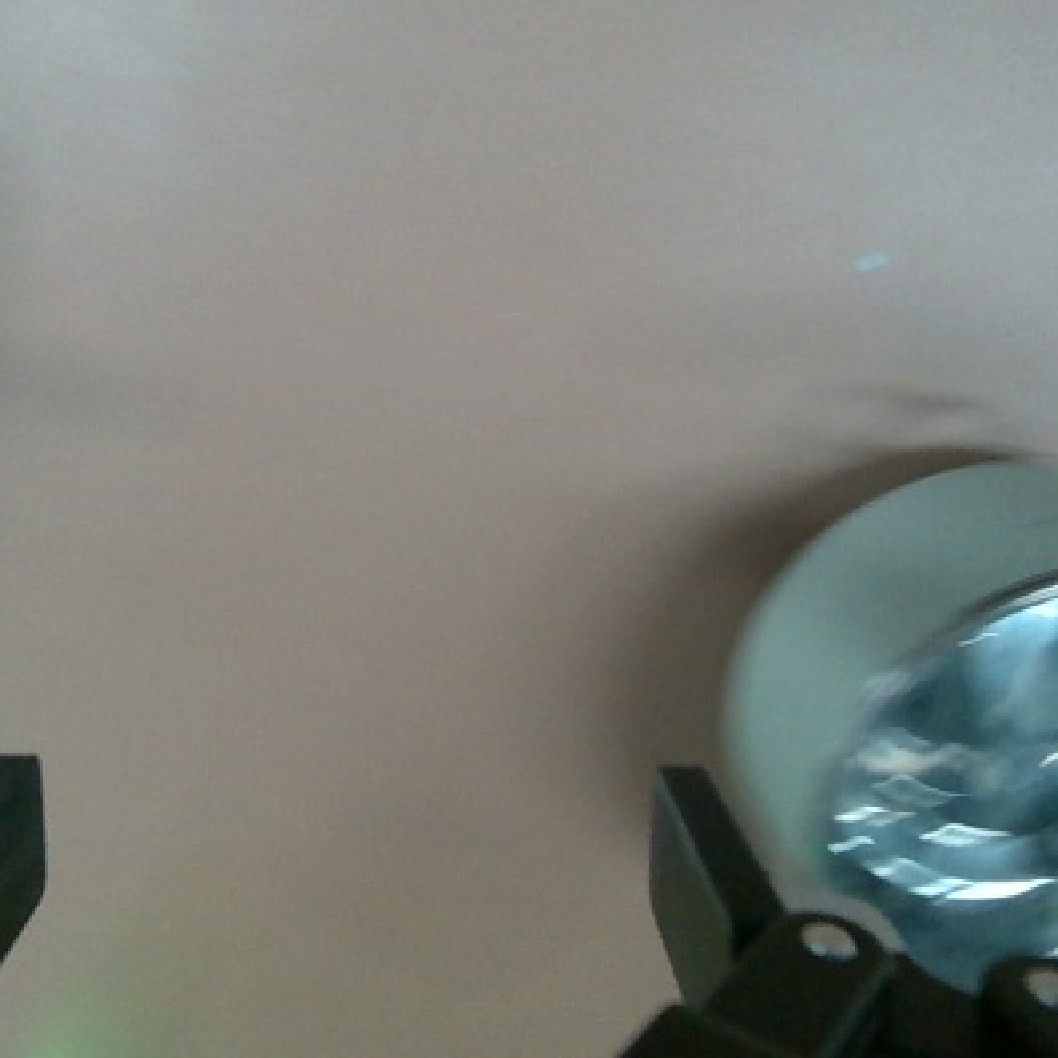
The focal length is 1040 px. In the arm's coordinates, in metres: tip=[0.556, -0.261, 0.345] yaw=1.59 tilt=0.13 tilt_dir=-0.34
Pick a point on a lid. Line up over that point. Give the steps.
Lid: at (1051, 776)
Going straight down, the gripper lands at: (427, 401)
Offset right in the image ≈ 0.243 m
Offset up in the image ≈ -0.124 m
Image right, in the arm's axes = (cos(yaw), sin(yaw)) = (cos(1.59), sin(1.59)) = (-0.019, 1.000)
Image up, in the arm's axes = (-sin(yaw), cos(yaw)) = (-1.000, -0.019)
Move = offset right × image right + offset up × image up = 0.243 × (-0.019, 1.000) + (-0.124) × (-1.000, -0.019) = (0.119, 0.245) m
Target = tip + move = (0.556, -0.261) + (0.119, 0.245) = (0.675, -0.016) m
Length of the move = √(0.119² + 0.245²) = 0.272 m
Lined up before moving (within 0.02 m)? 0.272 ≥ 0.02, so no
